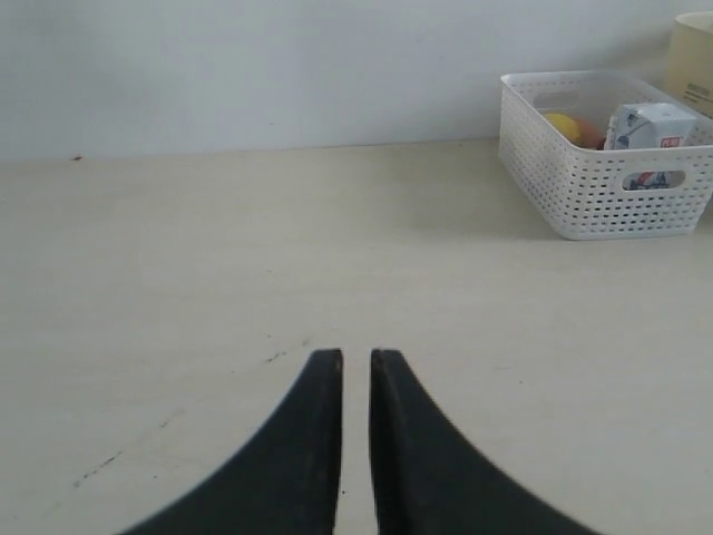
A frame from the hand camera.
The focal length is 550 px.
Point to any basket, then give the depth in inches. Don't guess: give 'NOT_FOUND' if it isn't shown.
(602, 190), 18.3in
